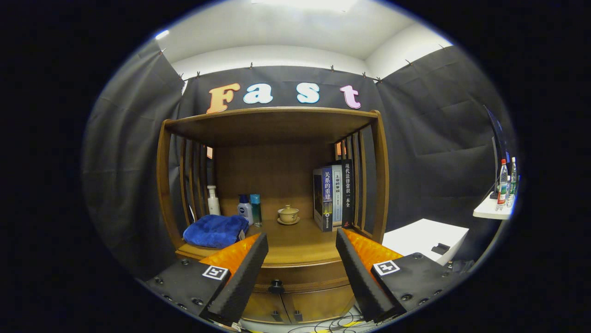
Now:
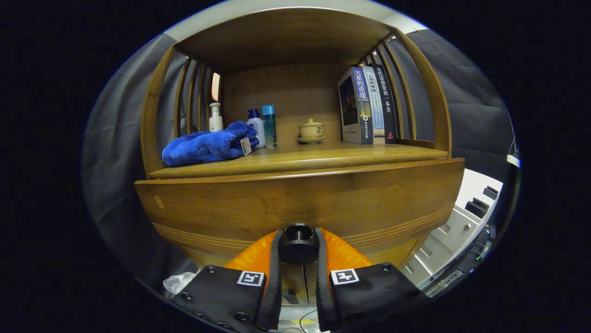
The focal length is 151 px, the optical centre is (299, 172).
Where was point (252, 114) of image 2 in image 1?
[242, 199]
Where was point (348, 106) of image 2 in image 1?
[318, 198]
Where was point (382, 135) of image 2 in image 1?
[339, 224]
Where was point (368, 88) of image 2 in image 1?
[333, 189]
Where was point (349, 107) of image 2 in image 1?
[318, 200]
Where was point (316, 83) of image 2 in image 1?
[295, 167]
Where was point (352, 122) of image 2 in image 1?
[319, 212]
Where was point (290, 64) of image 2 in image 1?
[274, 146]
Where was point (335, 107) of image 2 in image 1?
[309, 190]
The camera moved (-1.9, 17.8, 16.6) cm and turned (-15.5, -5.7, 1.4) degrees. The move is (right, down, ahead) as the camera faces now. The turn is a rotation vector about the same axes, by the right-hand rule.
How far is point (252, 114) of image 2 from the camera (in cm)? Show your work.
Match in image 1: (242, 199)
Lens distortion: too large to triangulate
Estimated depth ≈ 42.6 cm
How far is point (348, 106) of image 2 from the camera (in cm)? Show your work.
Match in image 1: (318, 198)
Lens distortion: too large to triangulate
Estimated depth ≈ 39.1 cm
